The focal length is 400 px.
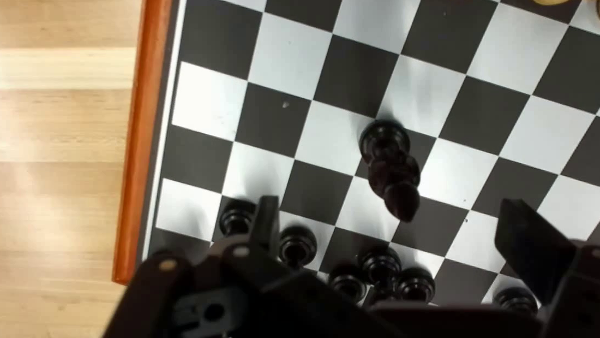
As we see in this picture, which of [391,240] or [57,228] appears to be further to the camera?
[57,228]

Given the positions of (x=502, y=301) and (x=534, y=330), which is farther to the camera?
(x=502, y=301)

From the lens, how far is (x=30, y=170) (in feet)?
0.982

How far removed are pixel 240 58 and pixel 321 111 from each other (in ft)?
0.184

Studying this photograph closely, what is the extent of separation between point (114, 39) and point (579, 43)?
268 mm

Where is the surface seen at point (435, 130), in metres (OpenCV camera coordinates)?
(0.081, -0.023, 0.237)

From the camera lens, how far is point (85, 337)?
36.6 cm

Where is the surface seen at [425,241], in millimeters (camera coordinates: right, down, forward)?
(85, 49, 268)

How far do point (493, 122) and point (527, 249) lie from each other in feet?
0.380

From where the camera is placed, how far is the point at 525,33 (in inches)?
8.23

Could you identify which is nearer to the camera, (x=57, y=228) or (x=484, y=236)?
(x=484, y=236)

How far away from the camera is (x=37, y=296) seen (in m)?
0.351

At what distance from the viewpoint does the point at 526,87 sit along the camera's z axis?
0.724 ft

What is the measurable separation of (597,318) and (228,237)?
209mm

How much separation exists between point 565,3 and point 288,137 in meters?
0.165

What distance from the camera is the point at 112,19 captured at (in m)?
0.247

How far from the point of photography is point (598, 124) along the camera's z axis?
0.738ft

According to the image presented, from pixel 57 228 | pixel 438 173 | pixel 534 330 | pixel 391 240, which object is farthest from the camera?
pixel 57 228

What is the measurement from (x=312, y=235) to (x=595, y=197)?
0.181 m

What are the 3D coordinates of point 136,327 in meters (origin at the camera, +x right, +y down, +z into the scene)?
(-0.034, 0.033, 0.086)

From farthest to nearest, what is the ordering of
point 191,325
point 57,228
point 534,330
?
point 57,228 > point 191,325 > point 534,330

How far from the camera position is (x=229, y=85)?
0.238 metres

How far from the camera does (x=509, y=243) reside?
148mm
